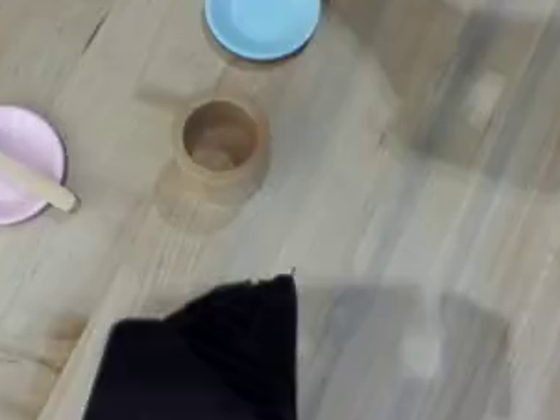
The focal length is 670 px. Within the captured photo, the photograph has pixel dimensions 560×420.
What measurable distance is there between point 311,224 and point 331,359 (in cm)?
9.0

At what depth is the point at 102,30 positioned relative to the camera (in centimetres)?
47.4

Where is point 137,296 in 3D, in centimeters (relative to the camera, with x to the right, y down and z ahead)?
(-9.2, 5.6, 43.5)

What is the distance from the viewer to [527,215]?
1.491 ft

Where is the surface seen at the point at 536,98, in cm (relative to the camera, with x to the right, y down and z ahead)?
(18.0, -7.7, 47.1)

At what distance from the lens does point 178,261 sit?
0.441 m

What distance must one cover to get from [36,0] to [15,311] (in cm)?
21.4

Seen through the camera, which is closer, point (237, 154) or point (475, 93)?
point (237, 154)

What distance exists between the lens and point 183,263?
44.1 cm

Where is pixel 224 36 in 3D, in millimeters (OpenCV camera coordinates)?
(-37, -117, 464)

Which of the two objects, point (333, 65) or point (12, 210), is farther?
point (333, 65)

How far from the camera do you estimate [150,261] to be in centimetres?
44.1

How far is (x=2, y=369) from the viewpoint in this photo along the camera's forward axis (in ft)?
1.392

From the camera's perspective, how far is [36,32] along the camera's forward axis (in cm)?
47.3

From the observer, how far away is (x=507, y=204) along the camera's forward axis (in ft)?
1.495

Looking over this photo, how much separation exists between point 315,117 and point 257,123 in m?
0.073

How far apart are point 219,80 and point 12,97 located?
13.9 cm

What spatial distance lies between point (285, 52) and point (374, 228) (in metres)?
0.133

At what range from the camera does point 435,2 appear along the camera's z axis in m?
0.484

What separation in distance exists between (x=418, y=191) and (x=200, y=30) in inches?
7.37

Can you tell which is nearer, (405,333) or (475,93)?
(405,333)
